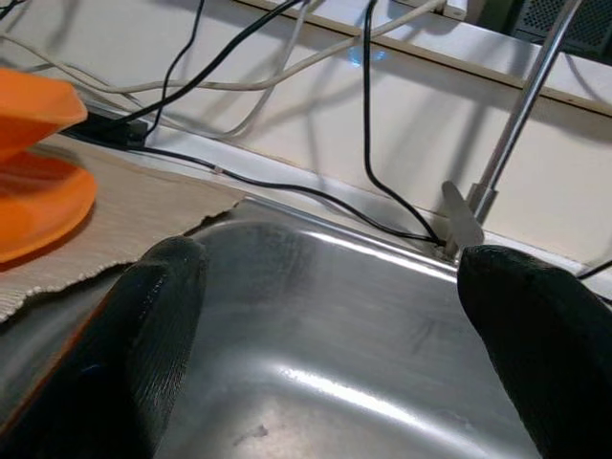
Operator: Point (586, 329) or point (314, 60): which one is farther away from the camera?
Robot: Point (314, 60).
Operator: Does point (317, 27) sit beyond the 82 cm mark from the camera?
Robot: Nope.
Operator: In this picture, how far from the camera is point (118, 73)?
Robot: Roughly 49 cm.
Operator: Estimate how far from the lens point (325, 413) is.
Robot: Roughly 40 cm.
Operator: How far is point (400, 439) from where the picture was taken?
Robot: Roughly 40 cm.
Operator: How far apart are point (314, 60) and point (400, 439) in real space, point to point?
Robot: Roughly 41 cm.
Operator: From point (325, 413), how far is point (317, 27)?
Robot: Roughly 43 cm.
